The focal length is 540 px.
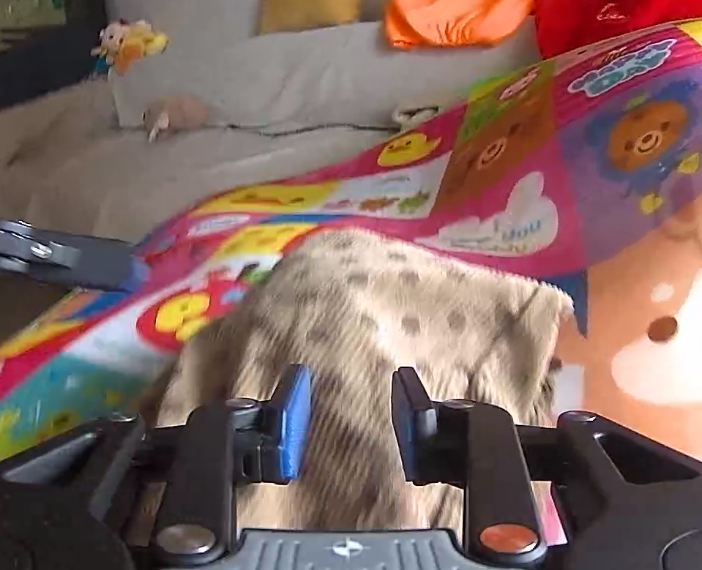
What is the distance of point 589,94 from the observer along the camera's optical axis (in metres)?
0.526

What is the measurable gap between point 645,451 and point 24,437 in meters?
0.355

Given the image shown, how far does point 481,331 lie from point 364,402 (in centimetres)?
7.8

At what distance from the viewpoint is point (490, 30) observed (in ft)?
3.324

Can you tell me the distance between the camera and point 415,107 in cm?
116.6

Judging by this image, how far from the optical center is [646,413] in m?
0.263

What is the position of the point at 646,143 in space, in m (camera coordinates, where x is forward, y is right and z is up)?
(0.402, 0.249, 0.115)

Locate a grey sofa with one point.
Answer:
(210, 121)

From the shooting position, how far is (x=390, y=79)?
1.204 meters

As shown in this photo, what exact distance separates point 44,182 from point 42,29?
4.080 feet

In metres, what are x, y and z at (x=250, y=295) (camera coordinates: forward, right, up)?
(0.261, -0.048, -0.005)

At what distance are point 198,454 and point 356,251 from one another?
197 mm

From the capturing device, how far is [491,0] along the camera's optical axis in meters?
1.015

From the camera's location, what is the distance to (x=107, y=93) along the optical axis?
6.667 feet

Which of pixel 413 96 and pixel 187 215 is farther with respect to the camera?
pixel 413 96

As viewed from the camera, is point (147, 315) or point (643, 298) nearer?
point (643, 298)

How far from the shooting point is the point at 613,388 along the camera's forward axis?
0.291 m

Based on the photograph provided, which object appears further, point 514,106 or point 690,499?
point 514,106
